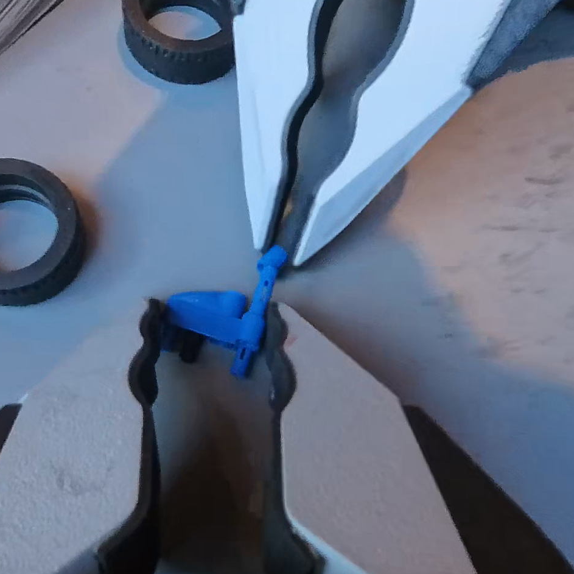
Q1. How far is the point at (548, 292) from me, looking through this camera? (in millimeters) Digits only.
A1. 191

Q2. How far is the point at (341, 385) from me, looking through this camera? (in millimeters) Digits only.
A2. 100

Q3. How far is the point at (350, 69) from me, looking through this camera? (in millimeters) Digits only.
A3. 208

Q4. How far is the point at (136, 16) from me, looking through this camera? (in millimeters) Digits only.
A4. 175

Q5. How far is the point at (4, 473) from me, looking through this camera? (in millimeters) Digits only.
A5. 69

